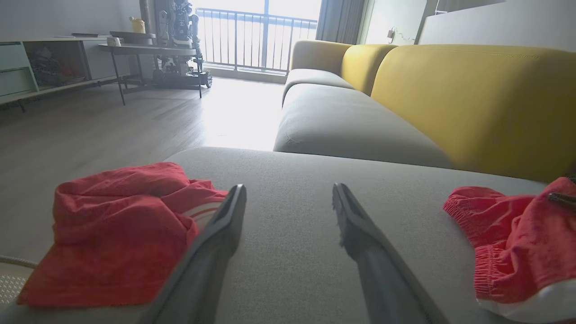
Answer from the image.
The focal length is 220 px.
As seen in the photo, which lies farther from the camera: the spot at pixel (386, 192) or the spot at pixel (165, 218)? spot at pixel (386, 192)
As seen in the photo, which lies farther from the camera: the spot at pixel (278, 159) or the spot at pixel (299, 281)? spot at pixel (278, 159)
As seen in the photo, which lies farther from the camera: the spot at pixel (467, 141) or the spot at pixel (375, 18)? spot at pixel (375, 18)
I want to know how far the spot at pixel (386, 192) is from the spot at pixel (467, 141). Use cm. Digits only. 52.0
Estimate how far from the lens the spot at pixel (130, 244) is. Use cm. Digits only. 21.9
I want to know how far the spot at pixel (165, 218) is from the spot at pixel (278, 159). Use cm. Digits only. 27.1
